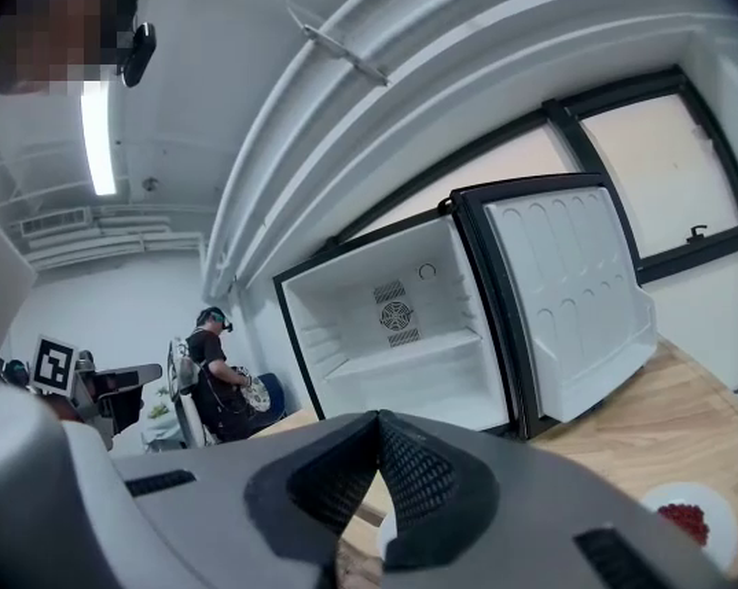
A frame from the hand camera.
Please tell me whether the surface at (x=564, y=401) or the surface at (x=369, y=221) is farther from the camera. Tell me briefly. The surface at (x=369, y=221), by depth.
Please tell me whether the surface at (x=363, y=434) or the surface at (x=547, y=409) is farther from the camera. Tell me briefly. The surface at (x=547, y=409), by depth.
Please tell me whether the surface at (x=257, y=389) or the surface at (x=344, y=249) is farther from the camera. Tell me briefly. The surface at (x=257, y=389), by depth.
The surface at (x=412, y=383) is less than 0.92 m from camera, true? Yes or no? Yes.
Not the pixel distance, the real one: how far is the surface at (x=363, y=434) from the surface at (x=257, y=389)? Tell me briefly. Close to 2.171 m.
